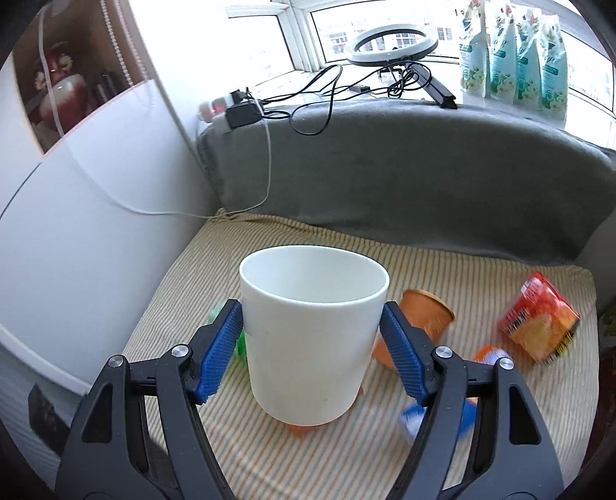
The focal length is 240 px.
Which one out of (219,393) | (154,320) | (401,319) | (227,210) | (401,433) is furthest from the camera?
(227,210)

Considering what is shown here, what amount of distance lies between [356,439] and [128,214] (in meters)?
0.550

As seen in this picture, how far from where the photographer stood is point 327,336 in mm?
88

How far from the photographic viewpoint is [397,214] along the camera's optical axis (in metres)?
0.370

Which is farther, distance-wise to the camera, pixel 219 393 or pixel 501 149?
pixel 219 393

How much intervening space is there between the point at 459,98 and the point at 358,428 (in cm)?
50.7

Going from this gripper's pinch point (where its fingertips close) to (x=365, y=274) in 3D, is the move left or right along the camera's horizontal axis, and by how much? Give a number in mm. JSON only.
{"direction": "right", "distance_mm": 30}

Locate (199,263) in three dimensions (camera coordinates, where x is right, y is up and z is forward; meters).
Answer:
(-0.227, -0.041, 0.452)

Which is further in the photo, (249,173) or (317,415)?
(249,173)

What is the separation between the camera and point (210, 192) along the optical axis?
58.0 cm

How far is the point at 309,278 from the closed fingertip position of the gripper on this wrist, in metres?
0.020

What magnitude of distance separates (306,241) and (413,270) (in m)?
0.192

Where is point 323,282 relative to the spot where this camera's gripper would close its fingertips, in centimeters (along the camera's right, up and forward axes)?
(0.7, 1.3, 1.1)

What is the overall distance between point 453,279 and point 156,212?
58.8cm

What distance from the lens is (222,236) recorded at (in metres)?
0.493

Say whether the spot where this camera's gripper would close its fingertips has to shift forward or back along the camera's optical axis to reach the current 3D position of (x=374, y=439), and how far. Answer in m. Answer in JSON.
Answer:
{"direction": "forward", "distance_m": 0.054}

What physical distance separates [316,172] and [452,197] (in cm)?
21.8

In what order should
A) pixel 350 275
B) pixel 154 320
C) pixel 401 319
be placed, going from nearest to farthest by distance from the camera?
pixel 401 319 < pixel 350 275 < pixel 154 320

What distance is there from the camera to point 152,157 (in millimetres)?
416

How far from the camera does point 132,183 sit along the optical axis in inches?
15.21

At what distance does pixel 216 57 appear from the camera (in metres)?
0.461

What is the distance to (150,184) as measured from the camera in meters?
0.427

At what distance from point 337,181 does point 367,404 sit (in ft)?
1.056

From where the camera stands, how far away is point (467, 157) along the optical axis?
249mm

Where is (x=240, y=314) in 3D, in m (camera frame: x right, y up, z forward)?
(-0.034, -0.035, 0.110)

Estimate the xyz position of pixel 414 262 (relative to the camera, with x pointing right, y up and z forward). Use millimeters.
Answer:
(158, -28, 332)

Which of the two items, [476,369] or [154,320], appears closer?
[476,369]
